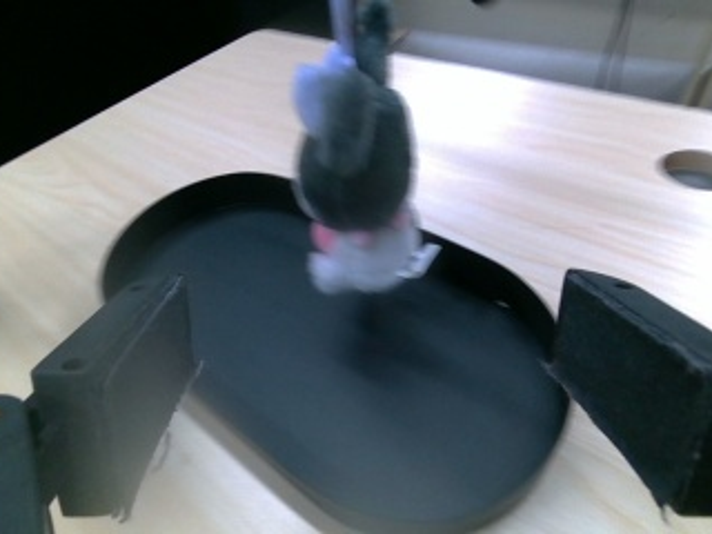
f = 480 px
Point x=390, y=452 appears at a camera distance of 0.23 metres.
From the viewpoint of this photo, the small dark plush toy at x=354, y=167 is 0.19 metres away.
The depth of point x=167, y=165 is 0.43 metres.
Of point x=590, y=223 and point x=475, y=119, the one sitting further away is point x=475, y=119.
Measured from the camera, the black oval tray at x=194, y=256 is 0.34 metres away.
